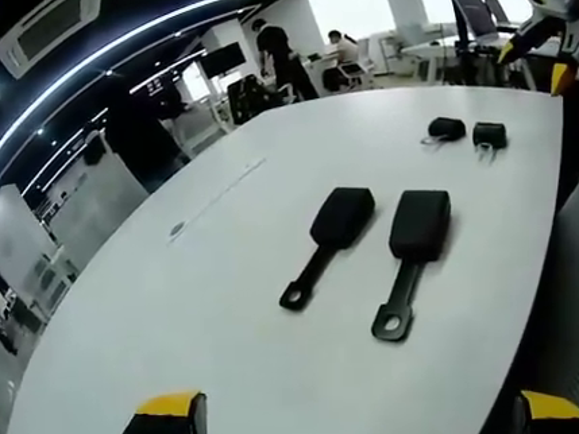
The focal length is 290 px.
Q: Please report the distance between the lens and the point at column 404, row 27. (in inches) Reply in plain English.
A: The point at column 404, row 27 sits 134.6 in from the camera.
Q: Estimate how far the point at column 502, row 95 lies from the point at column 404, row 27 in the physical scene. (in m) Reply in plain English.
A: Taking depth into account, the point at column 404, row 27 and the point at column 502, row 95 are 4.109 m apart.
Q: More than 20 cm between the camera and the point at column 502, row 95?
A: yes
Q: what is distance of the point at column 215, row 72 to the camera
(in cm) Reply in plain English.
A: In camera coordinates, the point at column 215, row 72 has a depth of 354.6 cm.
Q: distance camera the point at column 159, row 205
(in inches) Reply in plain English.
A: From the lens, the point at column 159, row 205 is about 33.1 in away.
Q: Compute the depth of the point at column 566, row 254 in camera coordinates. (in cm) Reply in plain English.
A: Seen from the camera, the point at column 566, row 254 lies at a depth of 16.2 cm.
